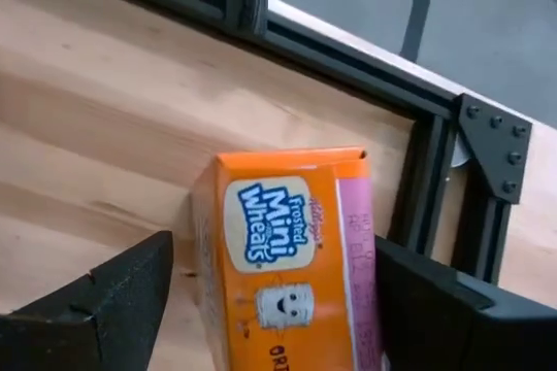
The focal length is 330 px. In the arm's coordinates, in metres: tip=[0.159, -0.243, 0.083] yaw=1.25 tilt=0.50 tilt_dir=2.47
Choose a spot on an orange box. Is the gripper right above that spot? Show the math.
Orange box: at (283, 201)
Going straight down, the gripper lands at: (263, 242)
Gap right in the picture: about -0.004 m
Gap up in the picture: about 0.011 m
Picture right, in the arm's axes = (cos(yaw), sin(yaw)) = (cos(1.25), sin(1.25)) = (0.315, 0.949)
Picture up, in the arm's axes = (-sin(yaw), cos(yaw)) = (-0.949, 0.315)
Move = gap right * picture right + gap up * picture up = -0.004 * (0.315, 0.949) + 0.011 * (-0.949, 0.315) = (-0.012, 0.000) m
Target = tip + move = (0.159, -0.243) + (-0.012, 0.000) = (0.147, -0.243) m
Distance to move = sqrt((-0.012)^2 + 0.000^2) = 0.012 m
Lined up (within 0.02 m)? 0.012 < 0.02, so yes
